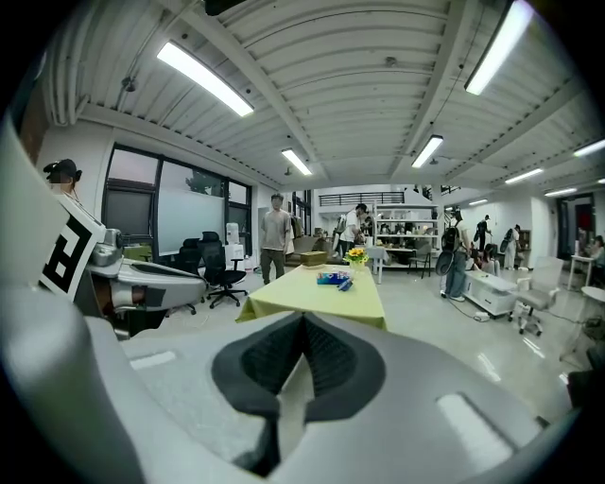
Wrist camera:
- measured depth of the wrappers at pixel [334, 279]: 79 centimetres.
- pixel [370, 180] camera depth: 404 centimetres.
- d(the wrappers at pixel [334, 279], pixel [267, 205]): 423 centimetres.
- nearest pick (pixel [425, 210], pixel [430, 245]): Pixel [430, 245].
- pixel [285, 160] camera depth: 328 centimetres.
- 3D distance between pixel [430, 245] and pixel [425, 210]: 123 centimetres.
- measured distance pixel [399, 263] to pixel [370, 180]: 267 centimetres.
- real distance pixel [418, 238] to pixel [285, 160]: 414 centimetres.
